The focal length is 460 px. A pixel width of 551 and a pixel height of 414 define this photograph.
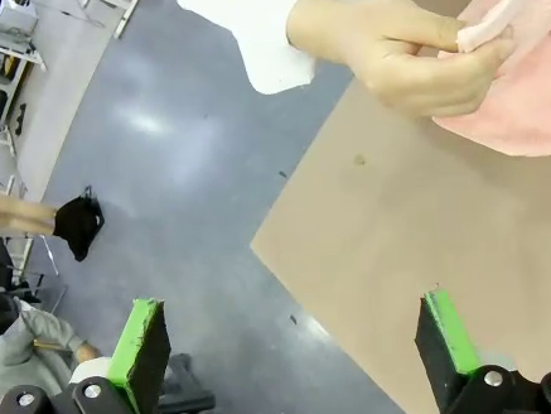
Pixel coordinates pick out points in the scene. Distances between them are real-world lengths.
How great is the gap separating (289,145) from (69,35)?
2.86 m

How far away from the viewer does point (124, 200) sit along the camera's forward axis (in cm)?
268.0

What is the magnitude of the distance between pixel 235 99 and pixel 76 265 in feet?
5.63

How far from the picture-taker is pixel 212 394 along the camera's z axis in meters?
2.07

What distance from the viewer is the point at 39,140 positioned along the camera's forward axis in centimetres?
372.0

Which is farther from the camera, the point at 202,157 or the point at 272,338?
the point at 202,157

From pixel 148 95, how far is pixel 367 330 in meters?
2.35

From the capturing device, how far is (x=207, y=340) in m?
2.12

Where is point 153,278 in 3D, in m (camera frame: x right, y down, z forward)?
(-0.666, 0.391, 2.417)

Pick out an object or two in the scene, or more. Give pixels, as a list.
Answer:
- towel [549, 33]

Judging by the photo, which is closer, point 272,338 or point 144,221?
point 272,338

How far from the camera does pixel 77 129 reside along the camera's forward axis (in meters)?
3.23

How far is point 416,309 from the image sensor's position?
647 millimetres

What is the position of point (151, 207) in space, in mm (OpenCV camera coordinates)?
(-689, 8, 2492)

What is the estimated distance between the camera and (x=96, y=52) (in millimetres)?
3235

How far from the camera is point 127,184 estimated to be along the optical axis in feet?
8.74

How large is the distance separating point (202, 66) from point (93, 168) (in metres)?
1.15

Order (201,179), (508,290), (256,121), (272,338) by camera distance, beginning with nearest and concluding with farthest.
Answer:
(508,290), (272,338), (256,121), (201,179)
